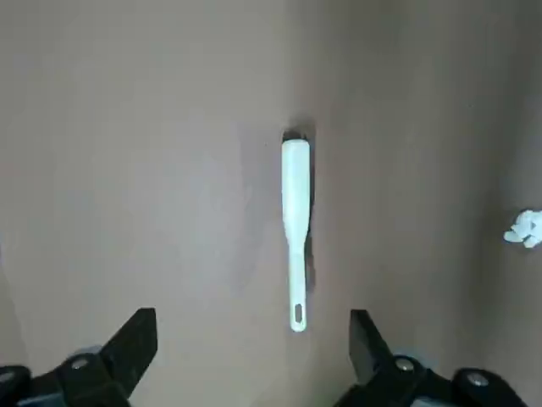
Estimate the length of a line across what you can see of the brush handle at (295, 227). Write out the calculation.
True size ≈ 29.3 cm
Opposite edges: (295, 139), (295, 331)
Size in pixels = 331 − 139 = 192 px
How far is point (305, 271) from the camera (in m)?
0.538
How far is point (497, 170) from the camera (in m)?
0.490
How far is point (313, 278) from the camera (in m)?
0.541
